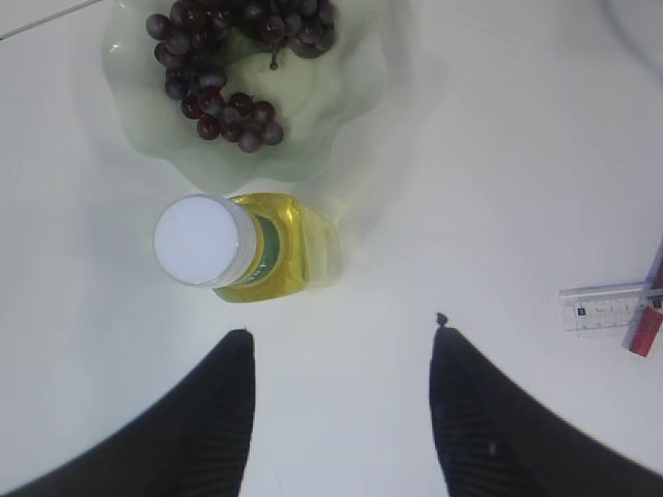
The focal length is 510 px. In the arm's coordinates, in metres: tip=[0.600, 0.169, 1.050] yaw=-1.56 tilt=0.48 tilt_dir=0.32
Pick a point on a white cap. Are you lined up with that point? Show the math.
White cap: at (205, 237)
Spot straight below the gripper: (393, 305)
Gap right in the picture ≈ -0.071 m
Gap up in the picture ≈ 0.038 m
Picture right, in the arm's axes = (cos(yaw), sin(yaw)) = (cos(-1.56), sin(-1.56)) = (0.011, -1.000)
Picture up, in the arm's axes = (-sin(yaw), cos(yaw)) = (1.000, 0.011)
Move = gap right × picture right + gap up × picture up = -0.071 × (0.011, -1.000) + 0.038 × (1.000, 0.011) = (0.037, 0.071) m
Goal = tip + move = (0.600, 0.169) + (0.037, 0.071) = (0.637, 0.240) m
Length of the move = √(0.037² + 0.071²) = 0.080 m
Lined up (within 0.02 m)? 0.080 ≥ 0.02, so no
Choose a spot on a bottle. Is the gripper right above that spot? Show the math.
Bottle: at (254, 247)
Spot straight below the gripper: (393, 305)
Gap right in the picture ≈ -0.055 m
Gap up in the picture ≈ 0.034 m
Picture right, in the arm's axes = (cos(yaw), sin(yaw)) = (cos(-1.56), sin(-1.56)) = (0.011, -1.000)
Picture up, in the arm's axes = (-sin(yaw), cos(yaw)) = (1.000, 0.011)
Move = gap right × picture right + gap up × picture up = -0.055 × (0.011, -1.000) + 0.034 × (1.000, 0.011) = (0.033, 0.055) m
Goal = tip + move = (0.600, 0.169) + (0.033, 0.055) = (0.633, 0.224) m
Length of the move = √(0.033² + 0.055²) = 0.064 m
Lined up (within 0.02 m)? 0.064 ≥ 0.02, so no
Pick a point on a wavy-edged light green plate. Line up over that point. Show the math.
Wavy-edged light green plate: at (323, 92)
Spot straight below the gripper: (393, 305)
Gap right in the picture ≈ -0.058 m
Gap up in the picture ≈ 0.174 m
Picture right, in the arm's axes = (cos(yaw), sin(yaw)) = (cos(-1.56), sin(-1.56)) = (0.011, -1.000)
Picture up, in the arm's axes = (-sin(yaw), cos(yaw)) = (1.000, 0.011)
Move = gap right × picture right + gap up × picture up = -0.058 × (0.011, -1.000) + 0.174 × (1.000, 0.011) = (0.173, 0.060) m
Goal = tip + move = (0.600, 0.169) + (0.173, 0.060) = (0.773, 0.229) m
Length of the move = √(0.173² + 0.060²) = 0.183 m
Lined up to begin with (within 0.02 m)? 0.183 ≥ 0.02, so no
